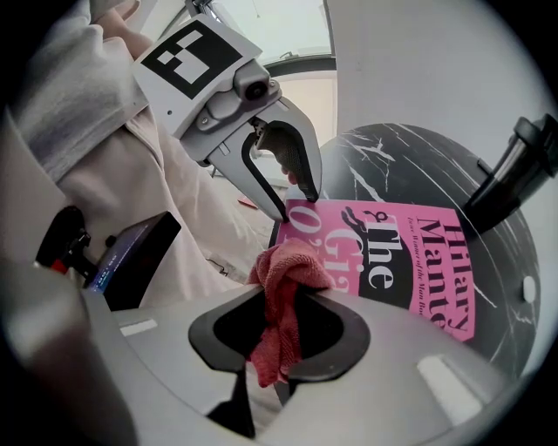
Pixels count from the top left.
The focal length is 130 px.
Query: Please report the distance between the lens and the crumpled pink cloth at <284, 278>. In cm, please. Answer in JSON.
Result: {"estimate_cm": 9.4}
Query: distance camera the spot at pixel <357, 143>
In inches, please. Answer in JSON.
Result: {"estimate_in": 9.7}
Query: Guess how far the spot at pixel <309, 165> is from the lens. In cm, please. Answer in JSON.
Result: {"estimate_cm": 12.9}
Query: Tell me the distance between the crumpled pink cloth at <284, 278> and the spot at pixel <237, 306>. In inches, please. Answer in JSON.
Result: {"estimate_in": 1.6}
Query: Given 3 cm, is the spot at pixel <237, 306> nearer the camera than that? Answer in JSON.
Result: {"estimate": false}
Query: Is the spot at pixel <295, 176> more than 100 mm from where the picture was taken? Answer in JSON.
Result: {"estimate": true}
